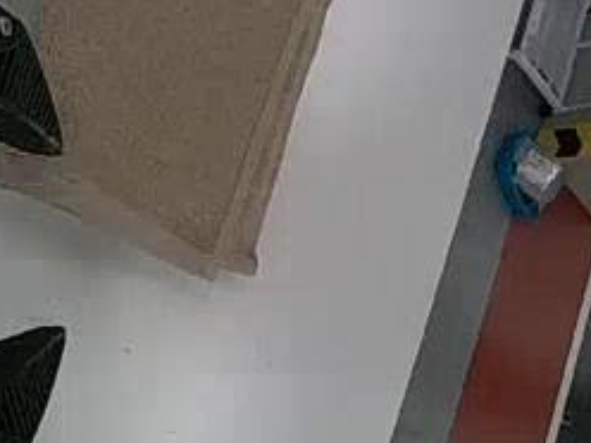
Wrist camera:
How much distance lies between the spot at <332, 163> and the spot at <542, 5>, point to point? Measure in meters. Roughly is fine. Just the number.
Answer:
2.04
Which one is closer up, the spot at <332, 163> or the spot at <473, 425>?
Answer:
spot at <332, 163>
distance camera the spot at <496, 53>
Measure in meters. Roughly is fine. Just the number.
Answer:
0.52
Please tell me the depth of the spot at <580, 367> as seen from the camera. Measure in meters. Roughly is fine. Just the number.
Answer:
2.70
